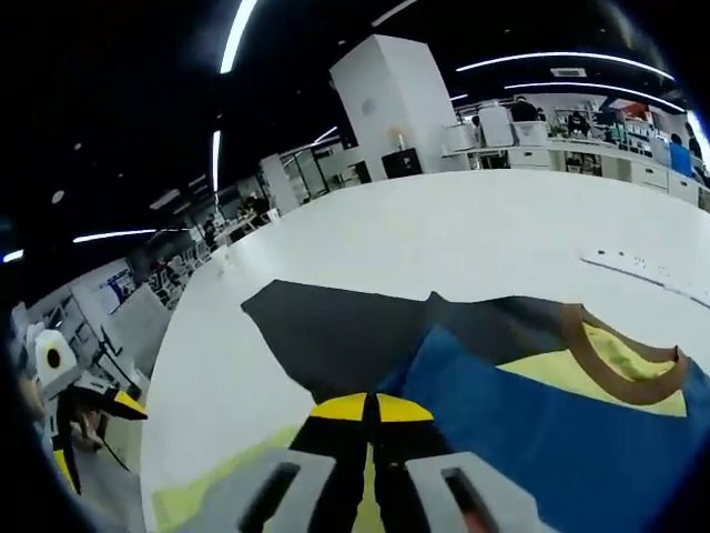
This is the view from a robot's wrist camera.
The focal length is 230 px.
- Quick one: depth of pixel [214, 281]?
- 24.6 in
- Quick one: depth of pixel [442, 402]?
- 5.0 in
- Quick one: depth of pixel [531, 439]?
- 3.3 in
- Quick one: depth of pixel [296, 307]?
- 11.8 in
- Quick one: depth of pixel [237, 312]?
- 14.0 in
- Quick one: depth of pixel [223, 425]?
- 6.2 in
